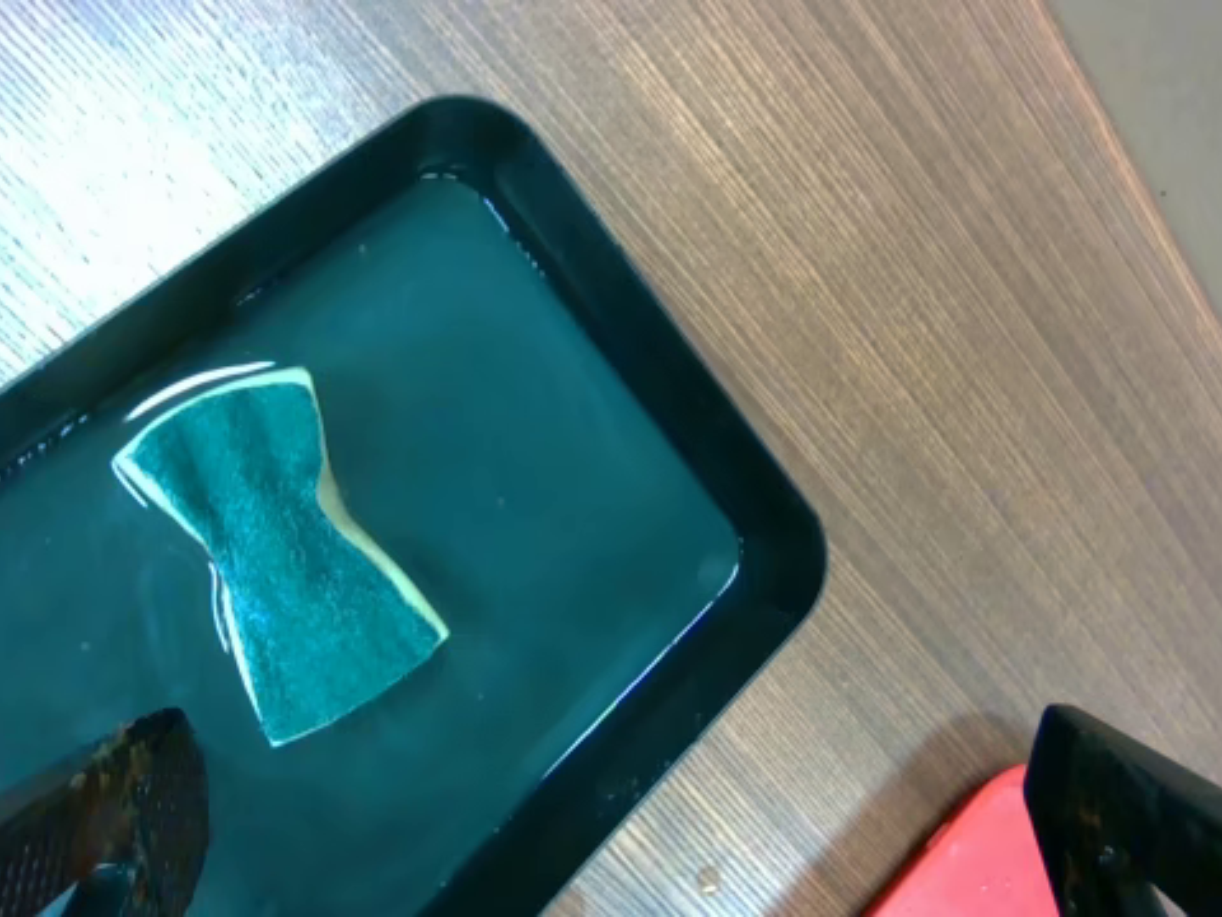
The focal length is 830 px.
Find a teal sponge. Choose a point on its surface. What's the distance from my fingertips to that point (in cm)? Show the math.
Where the fingertips would meet: at (609, 754), depth ≈ 9.5 cm
Teal sponge: at (288, 546), depth ≈ 21.3 cm
Ahead = object depth - fingertip depth = 21.3 - 9.5 = 11.8 cm
Right of the fingertips ≈ -8.4 cm
Down from the fingertips ≈ -1.2 cm
Straight-line distance = √(ahead² + right² + down²) = √(11.8² + (-8.4)² + (-1.2)²) = 14.5 cm
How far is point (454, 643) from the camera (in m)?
0.255
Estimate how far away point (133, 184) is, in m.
0.226
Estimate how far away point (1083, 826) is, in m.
0.084
